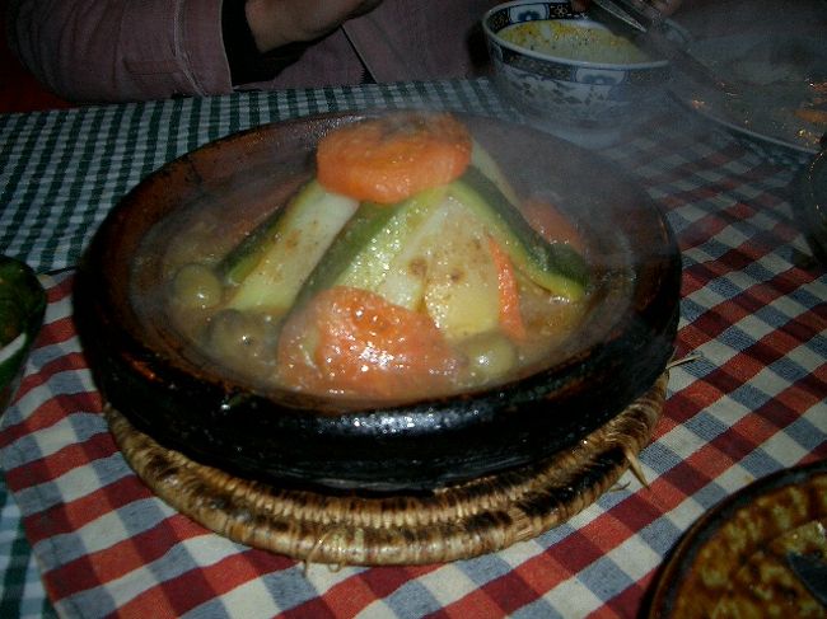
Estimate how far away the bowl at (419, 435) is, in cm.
41.2
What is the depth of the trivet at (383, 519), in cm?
42.8
